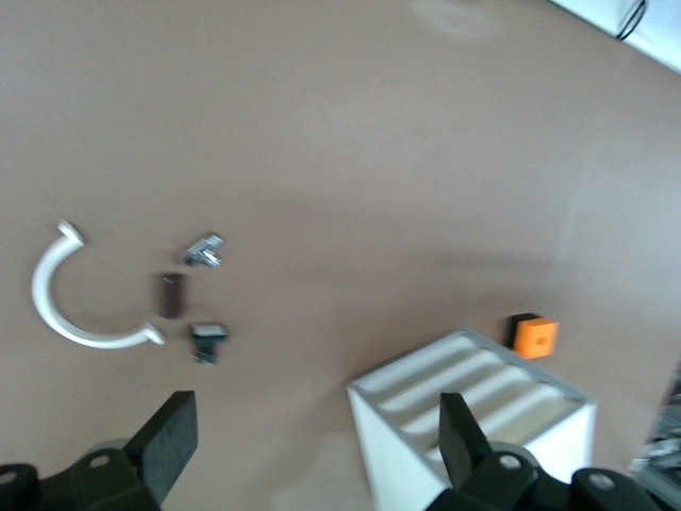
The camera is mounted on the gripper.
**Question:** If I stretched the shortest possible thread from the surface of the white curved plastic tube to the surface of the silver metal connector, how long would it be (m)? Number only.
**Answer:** 0.092

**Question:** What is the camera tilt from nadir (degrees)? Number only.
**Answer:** 29

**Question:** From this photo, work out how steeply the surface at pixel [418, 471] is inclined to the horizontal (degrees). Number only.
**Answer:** 88

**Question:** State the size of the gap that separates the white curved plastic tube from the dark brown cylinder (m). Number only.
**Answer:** 0.018

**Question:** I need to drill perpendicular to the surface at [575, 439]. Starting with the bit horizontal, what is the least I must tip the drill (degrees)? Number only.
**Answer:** 89

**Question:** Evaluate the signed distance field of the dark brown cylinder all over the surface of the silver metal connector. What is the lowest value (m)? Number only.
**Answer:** 0.016

